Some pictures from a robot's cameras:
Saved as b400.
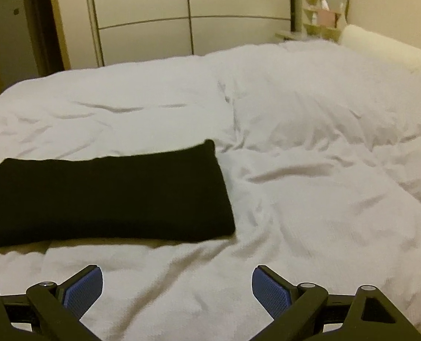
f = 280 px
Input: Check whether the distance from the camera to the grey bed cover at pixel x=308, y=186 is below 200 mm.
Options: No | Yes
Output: No
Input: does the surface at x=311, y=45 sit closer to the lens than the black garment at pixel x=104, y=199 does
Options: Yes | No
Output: No
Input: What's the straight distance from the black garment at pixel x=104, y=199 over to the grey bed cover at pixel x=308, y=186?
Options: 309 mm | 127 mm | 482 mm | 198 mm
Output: 309 mm
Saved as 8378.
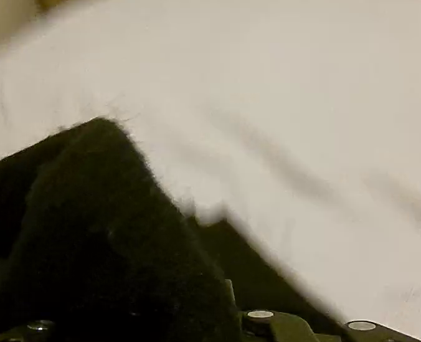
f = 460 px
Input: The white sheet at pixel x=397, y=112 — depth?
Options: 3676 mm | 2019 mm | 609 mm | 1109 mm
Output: 609 mm
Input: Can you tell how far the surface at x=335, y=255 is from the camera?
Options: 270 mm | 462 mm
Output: 462 mm
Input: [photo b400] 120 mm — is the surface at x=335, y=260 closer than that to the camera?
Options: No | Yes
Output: No
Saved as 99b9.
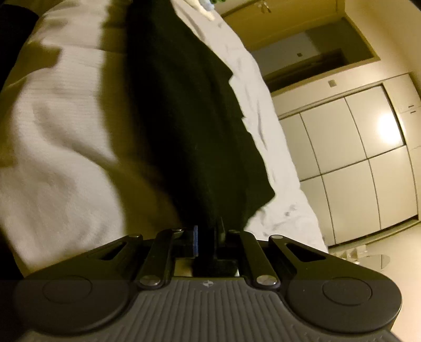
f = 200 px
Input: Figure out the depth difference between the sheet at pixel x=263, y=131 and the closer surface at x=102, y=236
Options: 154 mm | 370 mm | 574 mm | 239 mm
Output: 574 mm
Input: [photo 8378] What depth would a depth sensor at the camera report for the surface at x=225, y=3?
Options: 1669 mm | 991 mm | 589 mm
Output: 991 mm
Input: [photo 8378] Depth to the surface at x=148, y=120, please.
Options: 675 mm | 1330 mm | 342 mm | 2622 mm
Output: 675 mm
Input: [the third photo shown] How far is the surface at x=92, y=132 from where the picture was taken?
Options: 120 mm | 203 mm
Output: 120 mm
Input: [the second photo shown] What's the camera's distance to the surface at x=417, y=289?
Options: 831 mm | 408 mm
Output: 408 mm
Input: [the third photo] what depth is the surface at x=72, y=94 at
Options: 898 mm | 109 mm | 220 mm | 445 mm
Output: 109 mm
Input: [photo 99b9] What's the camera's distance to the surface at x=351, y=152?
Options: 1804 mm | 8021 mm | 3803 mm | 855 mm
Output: 1804 mm
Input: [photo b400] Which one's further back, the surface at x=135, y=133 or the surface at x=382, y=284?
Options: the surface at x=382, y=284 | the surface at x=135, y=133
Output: the surface at x=135, y=133
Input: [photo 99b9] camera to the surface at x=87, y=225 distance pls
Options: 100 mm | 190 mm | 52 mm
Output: 100 mm
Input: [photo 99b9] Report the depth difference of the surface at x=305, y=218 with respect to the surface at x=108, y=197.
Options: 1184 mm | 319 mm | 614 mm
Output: 614 mm
